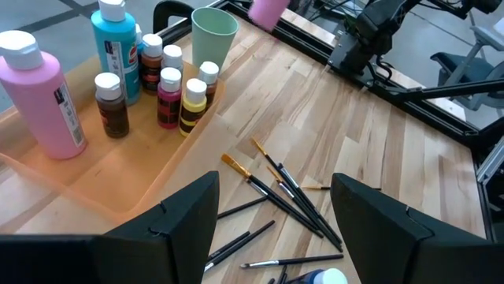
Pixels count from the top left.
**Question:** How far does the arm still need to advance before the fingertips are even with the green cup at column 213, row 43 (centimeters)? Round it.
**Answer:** 37

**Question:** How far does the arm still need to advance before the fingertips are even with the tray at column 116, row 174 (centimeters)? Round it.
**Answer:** 21

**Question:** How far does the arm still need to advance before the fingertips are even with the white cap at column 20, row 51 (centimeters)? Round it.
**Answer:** 13

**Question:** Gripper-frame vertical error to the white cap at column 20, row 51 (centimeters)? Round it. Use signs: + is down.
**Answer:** -6

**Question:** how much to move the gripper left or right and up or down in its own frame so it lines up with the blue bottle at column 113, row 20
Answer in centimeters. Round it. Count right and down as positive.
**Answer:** (-18, -9)

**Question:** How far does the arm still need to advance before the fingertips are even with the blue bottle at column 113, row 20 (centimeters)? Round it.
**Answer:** 24

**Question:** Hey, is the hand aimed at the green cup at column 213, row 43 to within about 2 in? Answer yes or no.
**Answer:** No.

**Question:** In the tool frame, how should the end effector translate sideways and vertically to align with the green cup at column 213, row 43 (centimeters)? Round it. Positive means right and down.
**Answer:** (-8, -7)

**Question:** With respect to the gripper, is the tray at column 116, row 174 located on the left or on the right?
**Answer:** left

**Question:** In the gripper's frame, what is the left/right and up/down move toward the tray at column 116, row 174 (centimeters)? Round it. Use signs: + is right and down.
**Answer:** (-20, 10)

